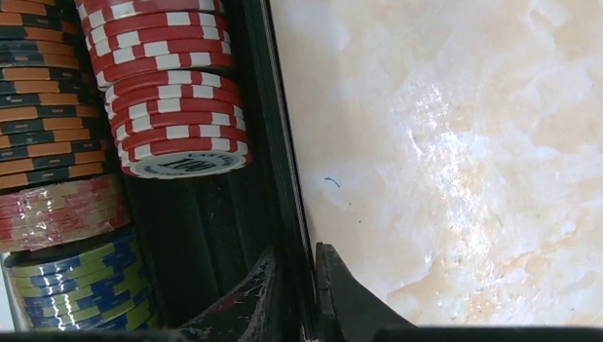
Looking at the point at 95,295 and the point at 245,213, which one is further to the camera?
the point at 245,213

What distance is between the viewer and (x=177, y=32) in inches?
4.46

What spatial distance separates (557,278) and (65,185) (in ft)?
0.59

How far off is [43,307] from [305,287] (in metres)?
0.08

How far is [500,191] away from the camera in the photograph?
6.26 inches

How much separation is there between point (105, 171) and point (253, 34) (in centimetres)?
6.3

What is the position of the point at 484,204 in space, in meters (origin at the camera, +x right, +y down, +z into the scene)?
(0.071, 0.013, 0.160)

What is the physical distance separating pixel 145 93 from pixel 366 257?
0.10 m

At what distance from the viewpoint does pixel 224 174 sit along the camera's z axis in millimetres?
153

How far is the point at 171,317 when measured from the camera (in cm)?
16.1

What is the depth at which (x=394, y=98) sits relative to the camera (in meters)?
0.15

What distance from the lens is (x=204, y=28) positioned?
117 mm

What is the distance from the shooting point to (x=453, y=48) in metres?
0.15

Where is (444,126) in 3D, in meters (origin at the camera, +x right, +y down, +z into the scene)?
(0.053, -0.017, 0.155)

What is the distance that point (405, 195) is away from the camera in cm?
16.1

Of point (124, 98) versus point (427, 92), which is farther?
point (427, 92)

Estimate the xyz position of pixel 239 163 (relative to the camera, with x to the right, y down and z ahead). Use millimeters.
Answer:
(-20, -2, 139)

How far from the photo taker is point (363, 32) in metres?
0.15

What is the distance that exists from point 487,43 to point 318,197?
83 mm

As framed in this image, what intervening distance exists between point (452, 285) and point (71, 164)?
0.469 feet

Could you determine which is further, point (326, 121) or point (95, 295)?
point (326, 121)
